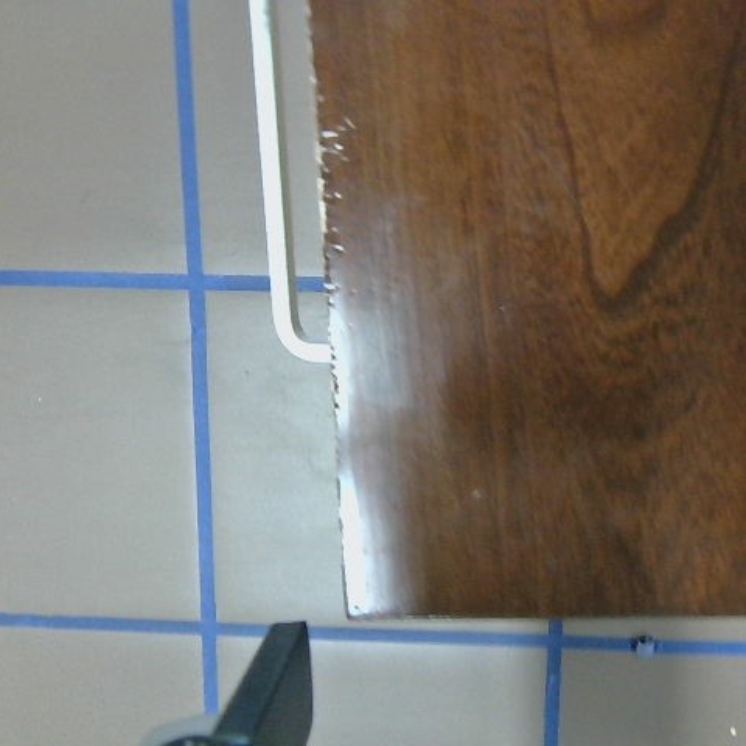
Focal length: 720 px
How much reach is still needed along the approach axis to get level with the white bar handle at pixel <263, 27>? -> Around 156 mm forward.
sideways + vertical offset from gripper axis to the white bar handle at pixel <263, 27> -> It's 98 mm to the left and 184 mm up in the gripper's frame.
